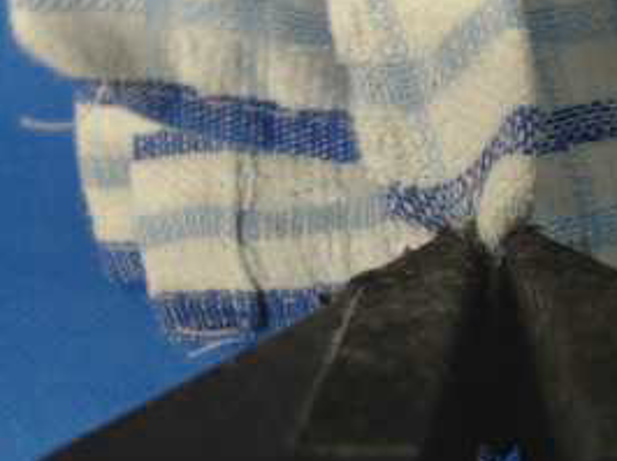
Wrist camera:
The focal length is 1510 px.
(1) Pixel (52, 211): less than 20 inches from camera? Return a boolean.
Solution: True
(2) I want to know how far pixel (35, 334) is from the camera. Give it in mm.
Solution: That's 222 millimeters.
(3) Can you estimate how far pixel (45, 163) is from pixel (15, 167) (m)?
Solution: I get 0.005 meters.
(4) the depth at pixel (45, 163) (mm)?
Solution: I'd say 226 millimeters.
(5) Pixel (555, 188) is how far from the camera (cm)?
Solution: It's about 19.3 centimeters away.
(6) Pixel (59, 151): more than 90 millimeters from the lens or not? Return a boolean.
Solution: True
